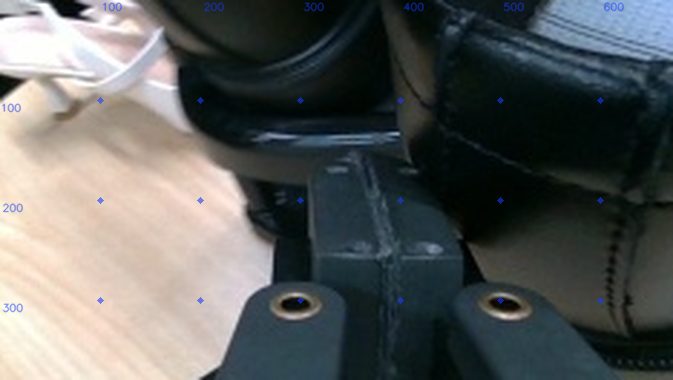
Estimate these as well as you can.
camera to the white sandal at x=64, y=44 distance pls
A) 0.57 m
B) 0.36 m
B
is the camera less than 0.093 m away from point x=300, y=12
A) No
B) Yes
A
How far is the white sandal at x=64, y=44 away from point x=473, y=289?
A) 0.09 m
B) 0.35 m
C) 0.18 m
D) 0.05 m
B
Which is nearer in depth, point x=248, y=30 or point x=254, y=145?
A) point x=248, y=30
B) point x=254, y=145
A
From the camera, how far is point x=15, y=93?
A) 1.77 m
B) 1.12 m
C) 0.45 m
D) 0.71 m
C
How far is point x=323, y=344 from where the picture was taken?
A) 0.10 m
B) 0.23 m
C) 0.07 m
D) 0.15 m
C
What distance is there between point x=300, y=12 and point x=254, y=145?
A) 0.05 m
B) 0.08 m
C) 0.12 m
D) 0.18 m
A
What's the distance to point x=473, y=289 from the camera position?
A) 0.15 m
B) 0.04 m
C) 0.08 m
C
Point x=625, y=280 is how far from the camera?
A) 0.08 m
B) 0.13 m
A
